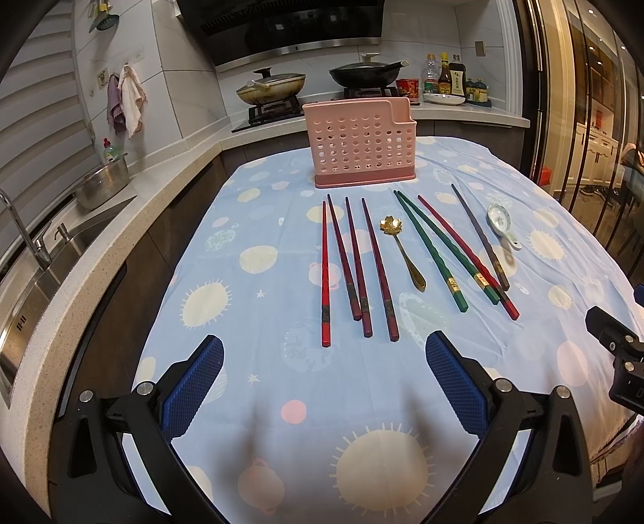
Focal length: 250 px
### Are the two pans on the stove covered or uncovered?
Both are covered

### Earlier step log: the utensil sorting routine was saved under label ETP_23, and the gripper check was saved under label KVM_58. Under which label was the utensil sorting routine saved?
Label ETP_23

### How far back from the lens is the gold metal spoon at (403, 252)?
270 millimeters.

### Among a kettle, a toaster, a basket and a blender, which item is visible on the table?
Basket

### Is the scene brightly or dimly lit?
Brightly

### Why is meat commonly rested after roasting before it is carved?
Resting helps the meat retain its juices when it is cut.

